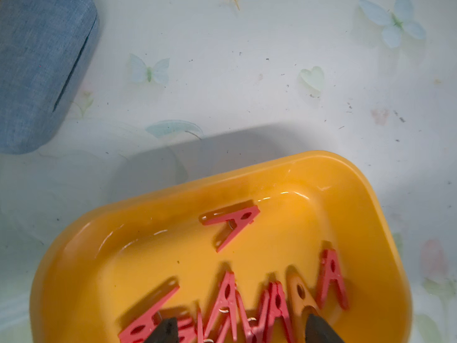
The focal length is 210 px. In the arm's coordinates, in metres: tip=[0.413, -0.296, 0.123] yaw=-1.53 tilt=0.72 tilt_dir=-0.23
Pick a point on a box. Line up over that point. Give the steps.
Box: at (370, 200)
Where the gripper would land: (216, 282)
Offset right in the picture ≈ 0.114 m
Offset up in the picture ≈ 0.063 m
Picture right, in the arm's axes = (cos(yaw), sin(yaw)) = (cos(-1.53), sin(-1.53)) = (0.041, -0.999)
Picture up, in the arm's axes = (-sin(yaw), cos(yaw)) = (0.999, 0.041)
Move = offset right · picture right + offset up · picture up = 0.114 · (0.041, -0.999) + 0.063 · (0.999, 0.041) = (0.068, -0.111) m
Target = tip + move = (0.413, -0.296) + (0.068, -0.111) = (0.481, -0.407) m
Distance to move = √(0.068² + (-0.111)²) = 0.130 m
Lined up before the move (within 0.02 m)? 0.130 ≥ 0.02, so no
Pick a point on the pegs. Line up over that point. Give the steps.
Pegs: at (228, 291)
Where the gripper would land: (216, 282)
Offset right in the picture ≈ 0.011 m
Offset up in the picture ≈ -0.007 m
Picture right, in the arm's axes = (cos(yaw), sin(yaw)) = (cos(-1.53), sin(-1.53)) = (0.041, -0.999)
Picture up, in the arm's axes = (-sin(yaw), cos(yaw)) = (0.999, 0.041)
Move = offset right · picture right + offset up · picture up = 0.011 · (0.041, -0.999) + (-0.007) · (0.999, 0.041) = (-0.007, -0.011) m
Target = tip + move = (0.413, -0.296) + (-0.007, -0.011) = (0.406, -0.307) m
Distance to move = √((-0.007)² + (-0.011)²) = 0.013 m
Lined up before the move (within 0.02 m)? 0.013 < 0.02, so yes
